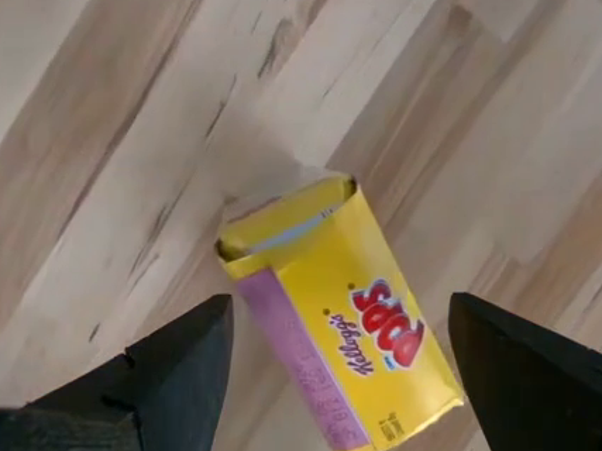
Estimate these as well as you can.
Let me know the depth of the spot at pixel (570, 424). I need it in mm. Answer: About 64 millimetres.
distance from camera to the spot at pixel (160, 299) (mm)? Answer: Its depth is about 232 millimetres.
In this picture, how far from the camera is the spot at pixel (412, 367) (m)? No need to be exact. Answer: 0.12 metres or so.
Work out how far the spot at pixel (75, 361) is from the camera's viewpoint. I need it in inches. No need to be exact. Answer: The spot at pixel (75, 361) sits about 9 inches away.
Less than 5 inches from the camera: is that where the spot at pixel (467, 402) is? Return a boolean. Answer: False
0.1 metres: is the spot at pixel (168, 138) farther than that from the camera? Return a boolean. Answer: True
